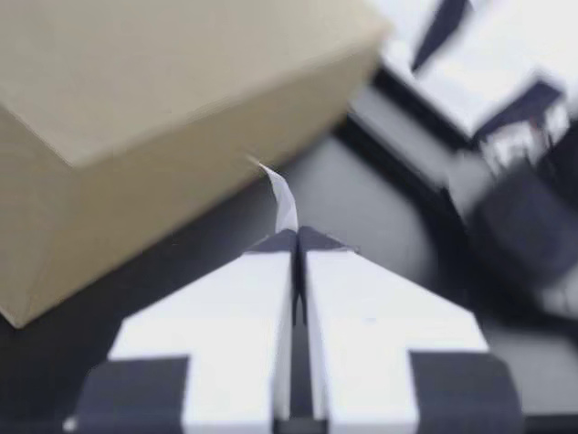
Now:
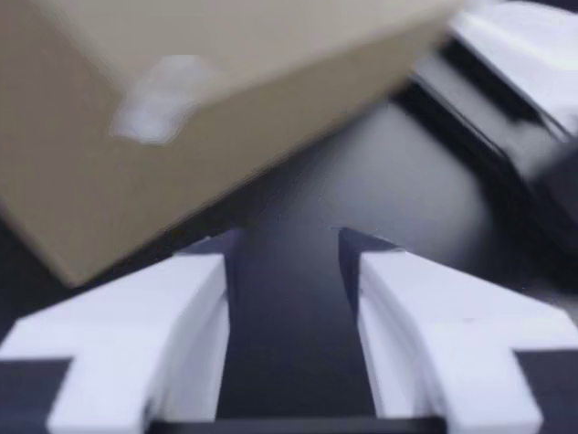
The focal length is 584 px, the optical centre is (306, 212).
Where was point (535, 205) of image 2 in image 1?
[469, 228]
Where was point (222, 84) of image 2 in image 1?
[135, 137]
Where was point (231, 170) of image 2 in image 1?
[163, 212]
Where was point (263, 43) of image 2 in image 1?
[177, 96]
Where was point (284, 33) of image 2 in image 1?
[199, 86]
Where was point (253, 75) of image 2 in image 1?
[166, 126]
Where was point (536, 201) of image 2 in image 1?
[469, 225]
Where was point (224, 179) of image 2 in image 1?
[157, 221]
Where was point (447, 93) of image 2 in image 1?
[385, 127]
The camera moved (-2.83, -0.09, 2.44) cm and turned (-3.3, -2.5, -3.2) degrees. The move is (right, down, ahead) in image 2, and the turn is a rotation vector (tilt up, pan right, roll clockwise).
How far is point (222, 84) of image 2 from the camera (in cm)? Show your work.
Same point in image 1: (135, 137)
Lens distortion: small
With the camera's turn undone = (135, 137) rotated by (3.3, 2.5, 3.2) degrees = (166, 95)
Disparity in x = 166 - 222 = -56 px
Pixels from centre = 166 - 306 = -140 px
Depth = (focal length × move right - pixels from centre × move ahead) / disparity = (584 × (-2.83) - (-140) × 2.44) / (-56) = (-1652.72 - (-341.6)) / (-56) = -1311.12 / (-56) = 23.4 cm
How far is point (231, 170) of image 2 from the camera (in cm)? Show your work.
Same point in image 1: (163, 212)
Lens distortion: small
With the camera's turn undone = (163, 212) rotated by (3.3, 2.5, 3.2) degrees = (191, 171)
Disparity in x = 191 - 231 = -40 px
Pixels from centre = 191 - 306 = -115 px
Depth = (focal length × move right - pixels from centre × move ahead) / disparity = (584 × (-2.83) - (-115) × 2.44) / (-40) = (-1652.72 - (-280.6)) / (-40) = -1372.12 / (-40) = 34.3 cm
